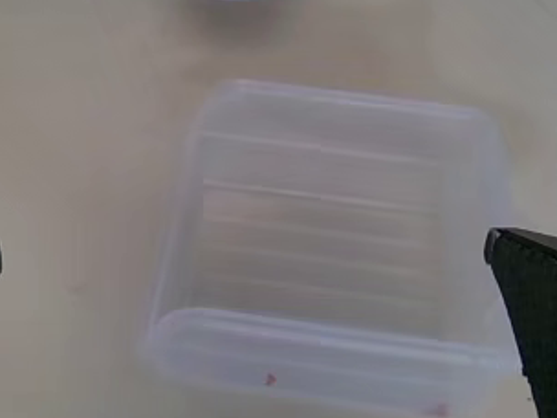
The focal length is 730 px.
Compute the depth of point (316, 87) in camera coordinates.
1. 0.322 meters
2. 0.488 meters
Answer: 1
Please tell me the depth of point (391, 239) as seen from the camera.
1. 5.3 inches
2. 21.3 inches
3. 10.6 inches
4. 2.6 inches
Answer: 3
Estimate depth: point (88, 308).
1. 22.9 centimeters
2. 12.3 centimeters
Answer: 1
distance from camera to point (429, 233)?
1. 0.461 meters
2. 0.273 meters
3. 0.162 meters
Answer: 2
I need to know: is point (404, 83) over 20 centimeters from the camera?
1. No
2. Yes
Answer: 2
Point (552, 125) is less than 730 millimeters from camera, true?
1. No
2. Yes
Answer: 2
